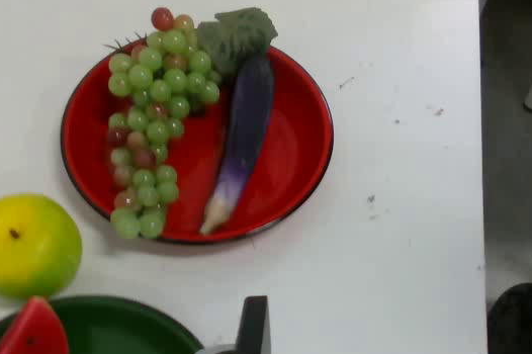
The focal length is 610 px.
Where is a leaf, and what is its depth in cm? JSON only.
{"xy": [243, 33], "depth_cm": 58.6}
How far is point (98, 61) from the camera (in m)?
0.625
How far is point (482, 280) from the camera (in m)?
0.548
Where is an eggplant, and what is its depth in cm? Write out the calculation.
Pixel: (252, 104)
Edges: (227, 142), (260, 150)
Span in pixels = √((260 − 227)² + (150 − 142)²) = 34 px
Actual span ≈ 3.0 cm
Depth = focal length × actual span / span in pixels = 610 × 3.0 / 34 = 53.8 cm
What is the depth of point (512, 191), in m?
1.311
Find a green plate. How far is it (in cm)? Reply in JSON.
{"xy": [118, 337], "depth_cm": 47.4}
